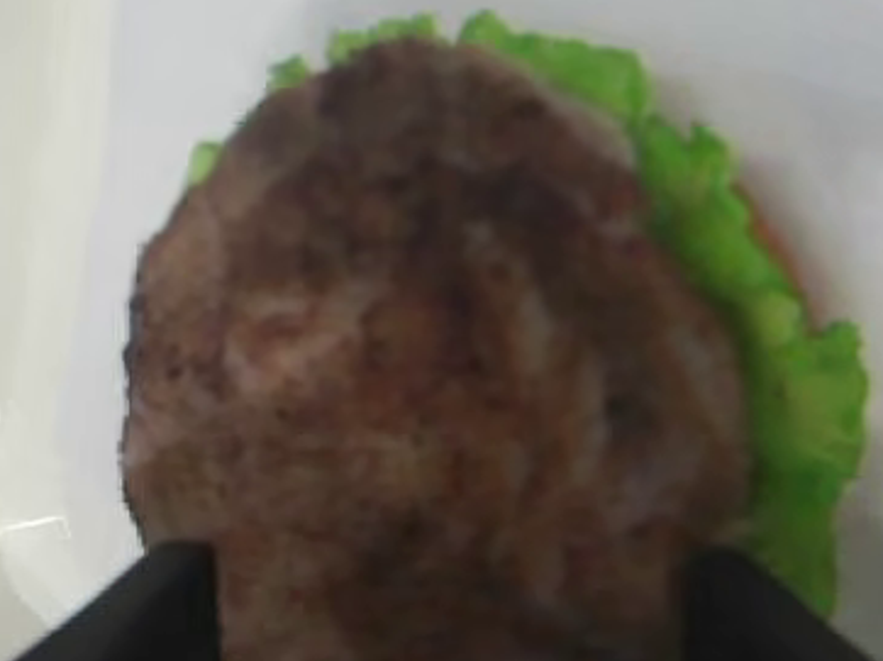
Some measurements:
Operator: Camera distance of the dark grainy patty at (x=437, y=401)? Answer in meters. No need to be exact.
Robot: 0.13 m.
